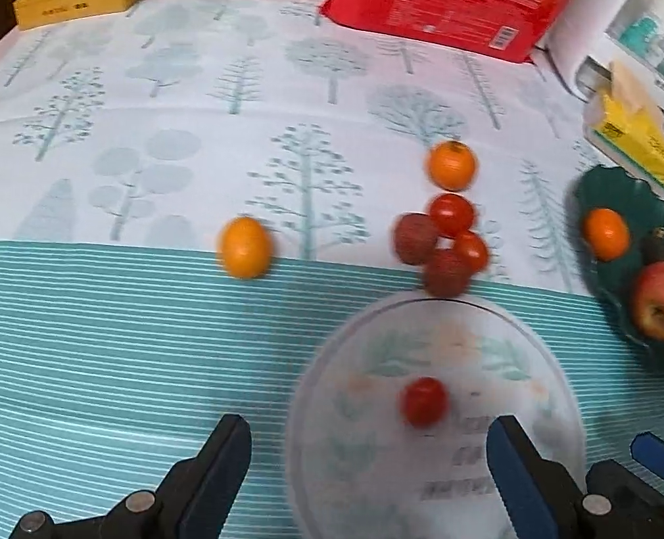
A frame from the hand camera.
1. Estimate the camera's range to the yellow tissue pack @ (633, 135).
Approx. 36.6 cm.
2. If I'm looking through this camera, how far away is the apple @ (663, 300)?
Approx. 23.5 cm.
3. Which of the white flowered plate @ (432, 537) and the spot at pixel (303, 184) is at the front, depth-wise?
The white flowered plate @ (432, 537).
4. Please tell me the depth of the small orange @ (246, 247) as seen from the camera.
Approx. 21.9 cm.
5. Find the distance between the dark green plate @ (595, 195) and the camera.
Approx. 33.1 cm.
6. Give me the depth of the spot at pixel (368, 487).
Approx. 19.1 cm.
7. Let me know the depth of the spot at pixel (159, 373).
Approx. 20.1 cm.
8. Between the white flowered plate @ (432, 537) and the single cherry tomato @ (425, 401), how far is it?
Approx. 7.9 cm.
